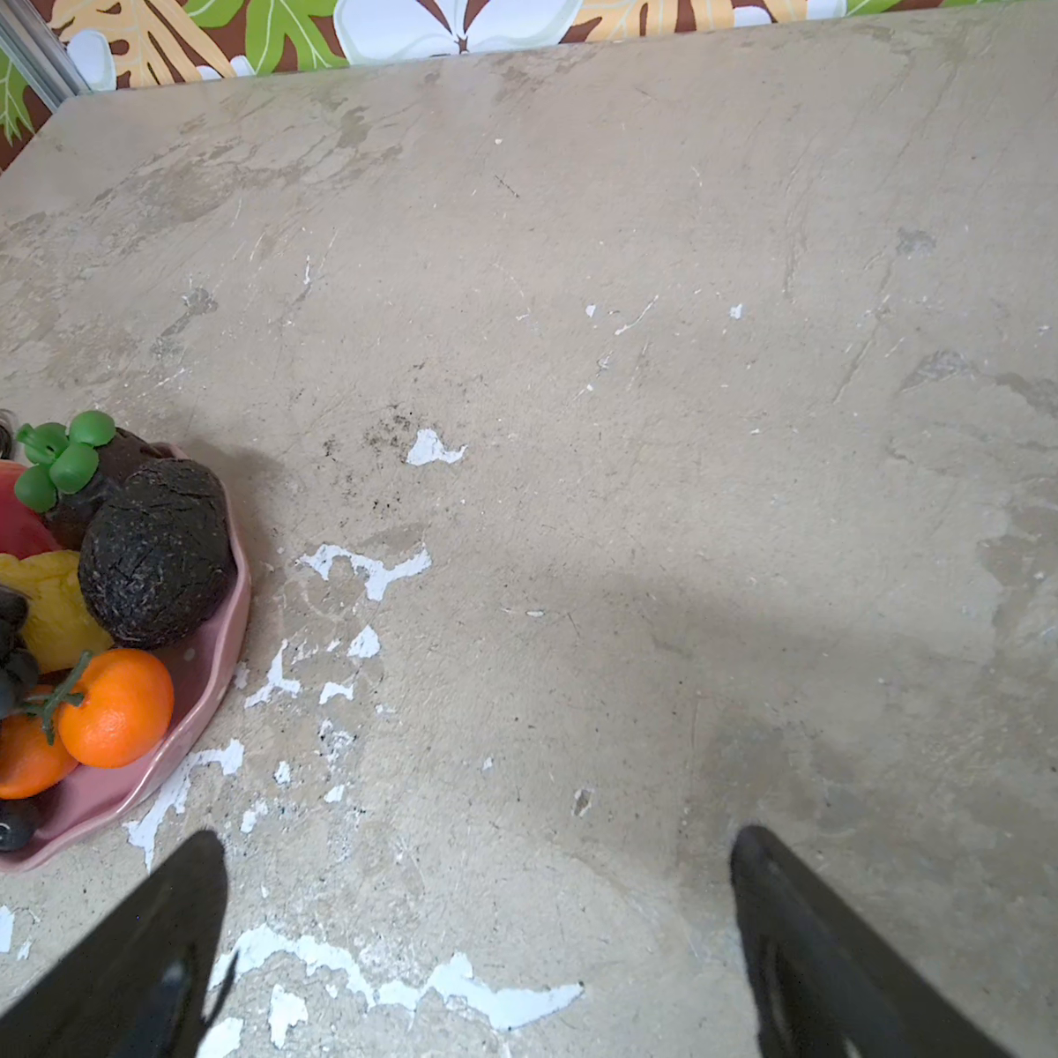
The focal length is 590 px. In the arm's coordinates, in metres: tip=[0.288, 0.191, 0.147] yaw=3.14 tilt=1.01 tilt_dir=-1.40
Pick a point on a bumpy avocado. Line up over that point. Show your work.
Bumpy avocado: pixel (154, 564)
Going straight down, the gripper lands at: (573, 882)
Offset right in the picture ≈ -0.154 m
Offset up in the picture ≈ 0.105 m
Picture right, in the arm's axes = (cos(yaw), sin(yaw)) = (cos(3.14), sin(3.14)) = (-1.000, 0.002)
Picture up, in the arm's axes = (-sin(yaw), cos(yaw)) = (-0.002, -1.000)
Move = offset right · picture right + offset up · picture up = -0.154 · (-1.000, 0.002) + 0.105 · (-0.002, -1.000) = (0.154, -0.105) m
New position = tip + move = (0.288, 0.191) + (0.154, -0.105) = (0.442, 0.086) m
Length of the move = √(0.154² + (-0.105)²) = 0.186 m
Already lined up (within 0.02 m)? 0.186 ≥ 0.02, so no
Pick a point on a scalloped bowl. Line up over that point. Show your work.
Scalloped bowl: pixel (213, 661)
Going straight down, the gripper lands at: (573, 882)
Offset right in the picture ≈ -0.143 m
Offset up in the picture ≈ 0.076 m
Picture right, in the arm's axes = (cos(yaw), sin(yaw)) = (cos(3.14), sin(3.14)) = (-1.000, 0.002)
Picture up, in the arm's axes = (-sin(yaw), cos(yaw)) = (-0.002, -1.000)
Move = offset right · picture right + offset up · picture up = -0.143 · (-1.000, 0.002) + 0.076 · (-0.002, -1.000) = (0.143, -0.076) m
New position = tip + move = (0.288, 0.191) + (0.143, -0.076) = (0.431, 0.115) m
Length of the move = √(0.143² + (-0.076)²) = 0.162 m
Already lined up (within 0.02 m)? 0.162 ≥ 0.02, so no
